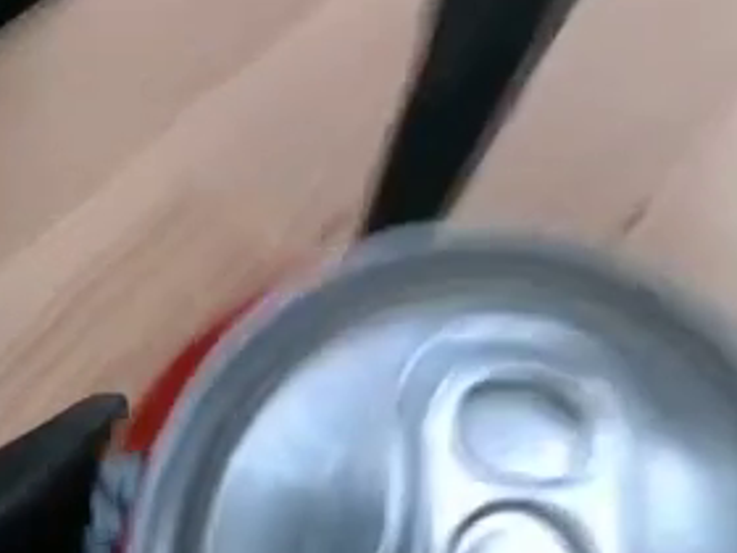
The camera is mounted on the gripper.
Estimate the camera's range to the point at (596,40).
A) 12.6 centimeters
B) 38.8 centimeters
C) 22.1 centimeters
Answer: C
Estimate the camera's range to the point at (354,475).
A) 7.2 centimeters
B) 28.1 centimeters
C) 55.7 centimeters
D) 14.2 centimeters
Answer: A
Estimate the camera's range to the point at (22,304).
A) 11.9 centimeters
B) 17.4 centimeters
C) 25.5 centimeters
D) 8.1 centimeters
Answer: B
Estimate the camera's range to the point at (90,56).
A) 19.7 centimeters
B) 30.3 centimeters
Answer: A
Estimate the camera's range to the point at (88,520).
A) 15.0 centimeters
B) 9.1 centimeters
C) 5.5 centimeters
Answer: B
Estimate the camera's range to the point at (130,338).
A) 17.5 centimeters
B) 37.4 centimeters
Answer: A
